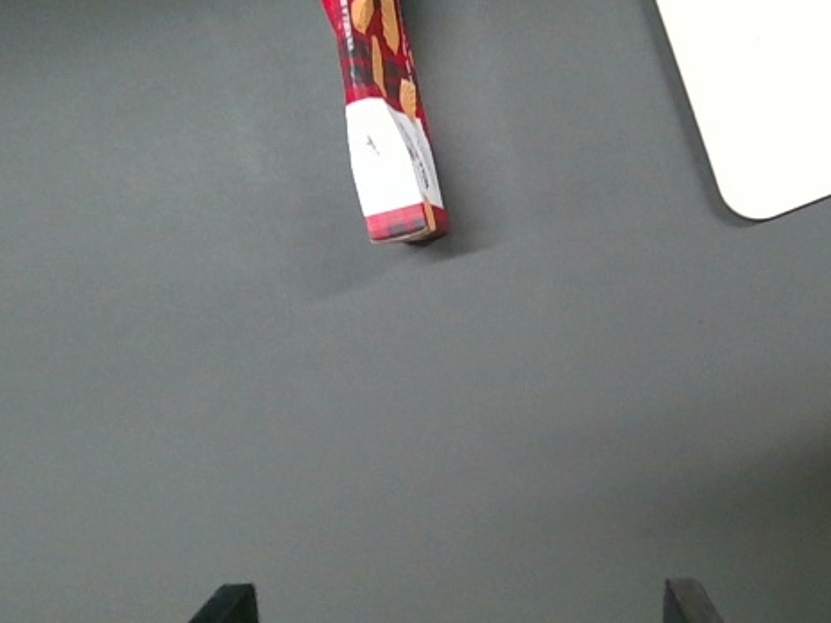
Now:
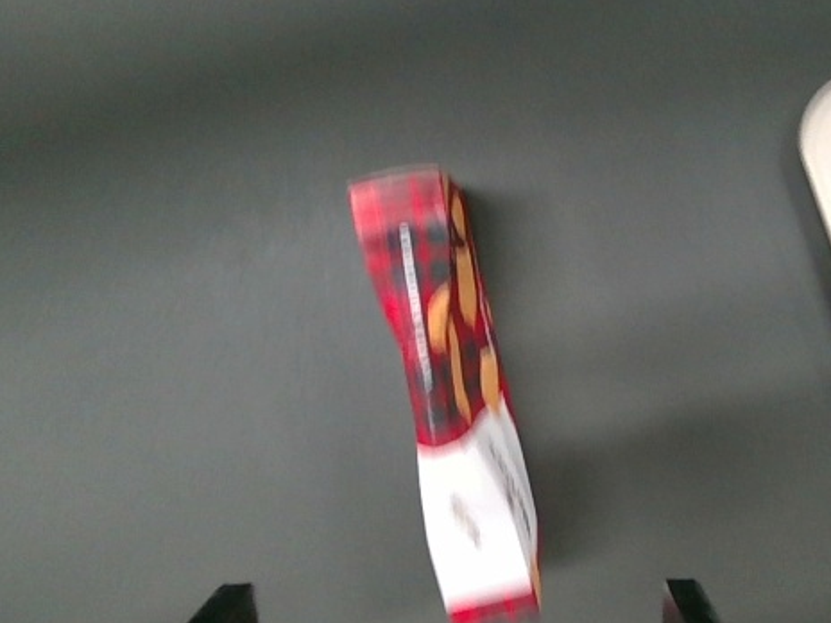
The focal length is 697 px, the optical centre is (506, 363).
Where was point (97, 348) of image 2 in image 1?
[130, 81]
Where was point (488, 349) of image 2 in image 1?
[408, 79]
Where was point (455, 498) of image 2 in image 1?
[370, 138]
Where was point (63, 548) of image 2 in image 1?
[104, 233]
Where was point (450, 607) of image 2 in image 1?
[367, 219]
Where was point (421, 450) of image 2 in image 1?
[348, 102]
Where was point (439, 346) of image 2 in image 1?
[360, 28]
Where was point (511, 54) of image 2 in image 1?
out of view
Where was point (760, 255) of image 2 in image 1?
[607, 17]
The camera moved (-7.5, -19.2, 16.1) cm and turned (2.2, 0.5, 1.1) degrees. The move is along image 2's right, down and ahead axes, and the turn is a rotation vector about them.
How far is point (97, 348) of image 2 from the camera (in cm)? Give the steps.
Match in image 1: (130, 81)
Lens distortion: small
Corrected for the turn = (130, 81) rotated by (-2.2, -0.5, -1.1) degrees = (123, 118)
Parallax in y = 118 - 348 = -230 px
Pixels from centre = 118 - 363 = -245 px
Depth = (focal length × move down - pixels from centre × move ahead) / parallax = (697 × (-19.2) - (-245) × 16.1) / (-230) = (-13382.4 - (-3944.5)) / (-230) = -9437.9 / (-230) = 41.0 cm
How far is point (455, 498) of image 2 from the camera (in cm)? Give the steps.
Match in image 1: (370, 138)
Lens distortion: small
Corrected for the turn = (370, 138) rotated by (-2.2, -0.5, -1.1) degrees = (361, 170)
Parallax in y = 170 - 498 = -328 px
Pixels from centre = 170 - 363 = -193 px
Depth = (focal length × move down - pixels from centre × move ahead) / parallax = (697 × (-19.2) - (-193) × 16.1) / (-328) = (-13382.4 - (-3107.3)) / (-328) = -10275.1 / (-328) = 31.3 cm
